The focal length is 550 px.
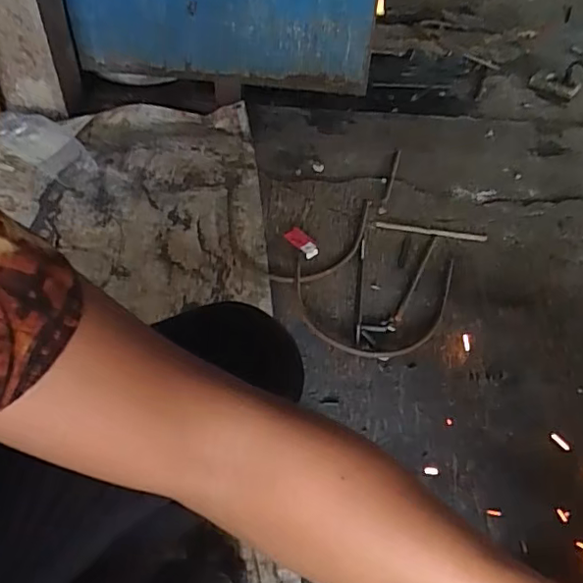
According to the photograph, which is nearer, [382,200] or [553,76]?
[382,200]

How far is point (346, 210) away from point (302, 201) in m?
0.103

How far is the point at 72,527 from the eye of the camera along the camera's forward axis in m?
0.405

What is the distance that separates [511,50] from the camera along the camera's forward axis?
5.683 feet

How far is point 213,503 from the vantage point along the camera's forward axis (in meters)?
0.277

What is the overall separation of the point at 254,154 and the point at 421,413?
2.595 feet

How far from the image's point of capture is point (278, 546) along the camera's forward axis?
0.913 feet

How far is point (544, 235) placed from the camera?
114.6 centimetres

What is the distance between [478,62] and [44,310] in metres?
1.716

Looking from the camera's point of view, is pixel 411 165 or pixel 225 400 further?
pixel 411 165

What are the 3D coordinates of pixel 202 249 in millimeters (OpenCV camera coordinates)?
(-180, -84, 1127)

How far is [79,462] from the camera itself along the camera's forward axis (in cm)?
24.7

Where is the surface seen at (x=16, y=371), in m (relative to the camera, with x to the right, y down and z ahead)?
(-0.107, 0.031, 0.215)

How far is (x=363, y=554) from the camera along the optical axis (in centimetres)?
26.5

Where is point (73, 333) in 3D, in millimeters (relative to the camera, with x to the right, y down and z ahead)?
(-91, 17, 229)

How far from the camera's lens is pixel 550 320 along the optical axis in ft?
3.225

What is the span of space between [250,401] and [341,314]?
0.736 metres

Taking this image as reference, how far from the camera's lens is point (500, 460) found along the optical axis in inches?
31.78

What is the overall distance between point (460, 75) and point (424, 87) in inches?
6.48

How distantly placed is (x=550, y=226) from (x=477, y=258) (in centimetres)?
19.9

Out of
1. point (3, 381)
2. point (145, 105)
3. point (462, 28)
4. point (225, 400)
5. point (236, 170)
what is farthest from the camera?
point (462, 28)

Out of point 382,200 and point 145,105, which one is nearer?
point 382,200

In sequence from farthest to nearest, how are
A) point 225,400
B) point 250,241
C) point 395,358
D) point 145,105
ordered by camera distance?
point 145,105, point 250,241, point 395,358, point 225,400
